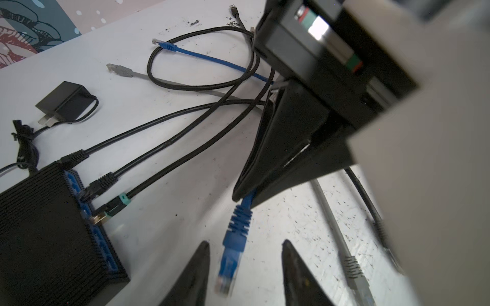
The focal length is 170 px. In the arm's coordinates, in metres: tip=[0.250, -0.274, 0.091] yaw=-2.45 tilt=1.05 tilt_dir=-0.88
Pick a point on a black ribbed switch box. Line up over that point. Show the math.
Black ribbed switch box: at (62, 267)
Going straight down, the gripper lands at: (242, 249)
Error right in the picture ~ -0.144 m
Error up in the picture ~ -0.006 m
Picture right, in the arm's axes = (cos(yaw), sin(yaw)) = (cos(-2.45), sin(-2.45)) = (-0.770, -0.638)
Picture up, in the arm's axes = (-sin(yaw), cos(yaw)) = (0.638, -0.770)
Move = error right * picture right + error up * picture up = -0.144 * (-0.770, -0.638) + (-0.006) * (0.638, -0.770) = (0.107, 0.096) m
Target = tip + move = (0.250, -0.274) + (0.107, 0.096) = (0.357, -0.178) m
Distance to move = sqrt(0.107**2 + 0.096**2) = 0.144 m
Lined up before the move (within 0.02 m)? 0.144 >= 0.02, so no
